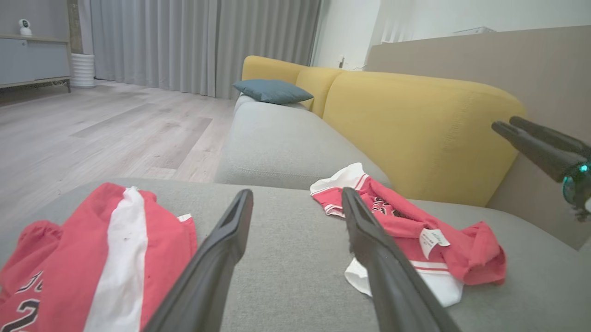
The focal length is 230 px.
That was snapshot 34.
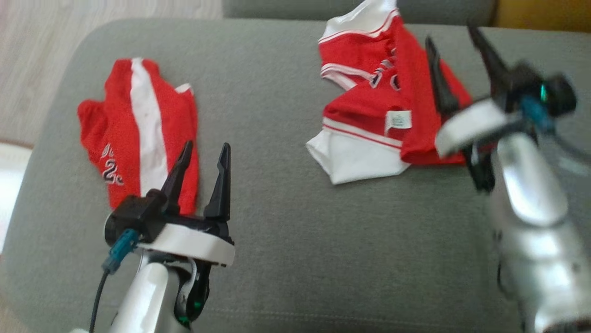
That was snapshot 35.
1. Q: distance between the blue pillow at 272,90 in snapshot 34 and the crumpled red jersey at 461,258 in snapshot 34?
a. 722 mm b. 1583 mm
b. 1583 mm
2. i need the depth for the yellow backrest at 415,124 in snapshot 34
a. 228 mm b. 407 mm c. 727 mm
c. 727 mm
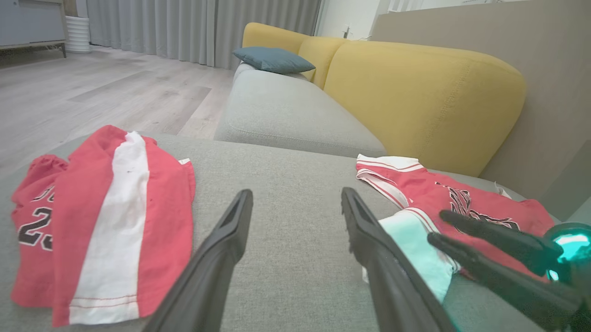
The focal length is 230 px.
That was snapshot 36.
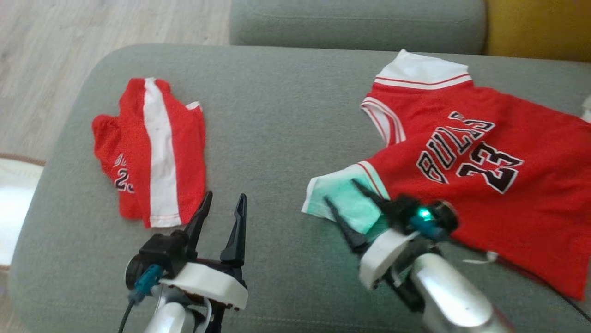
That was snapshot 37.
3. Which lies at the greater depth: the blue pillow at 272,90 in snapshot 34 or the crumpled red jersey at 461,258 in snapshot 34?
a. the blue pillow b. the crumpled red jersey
a. the blue pillow
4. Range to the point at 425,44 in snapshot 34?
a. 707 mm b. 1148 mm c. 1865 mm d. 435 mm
b. 1148 mm
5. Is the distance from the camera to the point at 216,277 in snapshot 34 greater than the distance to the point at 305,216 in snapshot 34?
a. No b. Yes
a. No
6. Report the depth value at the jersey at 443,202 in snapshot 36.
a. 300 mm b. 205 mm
a. 300 mm
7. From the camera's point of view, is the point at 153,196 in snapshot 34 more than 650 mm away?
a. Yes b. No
b. No
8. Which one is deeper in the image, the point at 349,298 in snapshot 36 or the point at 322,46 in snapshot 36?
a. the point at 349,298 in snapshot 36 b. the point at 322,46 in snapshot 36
b. the point at 322,46 in snapshot 36
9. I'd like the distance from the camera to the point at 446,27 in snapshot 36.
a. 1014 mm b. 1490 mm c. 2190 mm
a. 1014 mm
